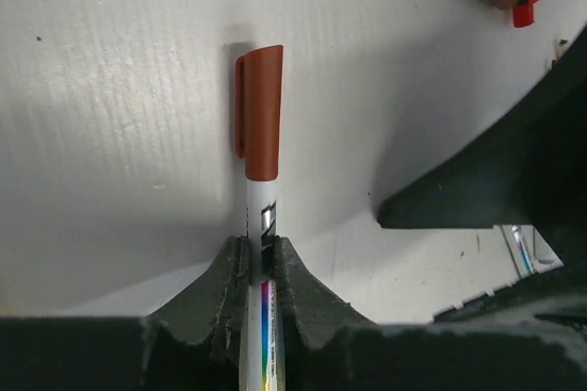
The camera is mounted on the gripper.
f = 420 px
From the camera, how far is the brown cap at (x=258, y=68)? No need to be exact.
12 cm

